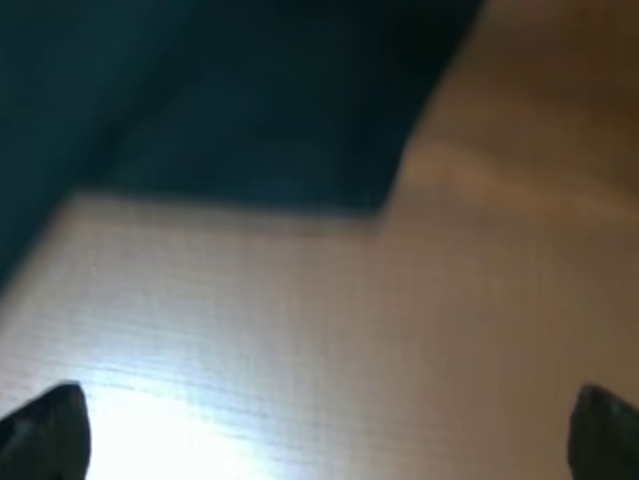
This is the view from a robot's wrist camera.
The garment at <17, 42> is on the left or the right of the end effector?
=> Left, I think.
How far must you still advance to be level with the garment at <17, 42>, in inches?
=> The garment at <17, 42> is 6.1in ahead.
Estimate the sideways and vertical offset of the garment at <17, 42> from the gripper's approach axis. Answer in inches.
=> Go 4.5in to the left and 1.4in up.
